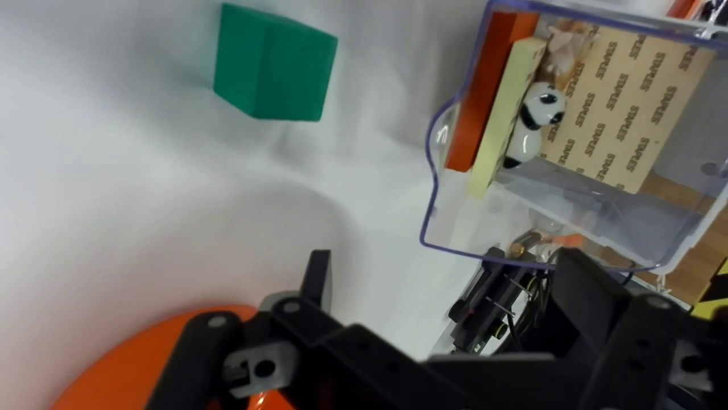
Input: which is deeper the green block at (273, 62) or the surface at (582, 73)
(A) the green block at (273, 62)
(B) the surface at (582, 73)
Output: (B)
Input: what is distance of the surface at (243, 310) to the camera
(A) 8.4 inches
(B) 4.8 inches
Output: (A)
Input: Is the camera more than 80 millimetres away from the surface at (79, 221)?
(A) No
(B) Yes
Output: (B)
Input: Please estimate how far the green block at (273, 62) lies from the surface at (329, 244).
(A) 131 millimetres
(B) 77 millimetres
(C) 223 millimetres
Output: (A)
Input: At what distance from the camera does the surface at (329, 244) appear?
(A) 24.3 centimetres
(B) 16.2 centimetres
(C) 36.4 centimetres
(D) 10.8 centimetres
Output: (A)
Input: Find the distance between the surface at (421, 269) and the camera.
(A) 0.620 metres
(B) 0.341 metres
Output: (B)
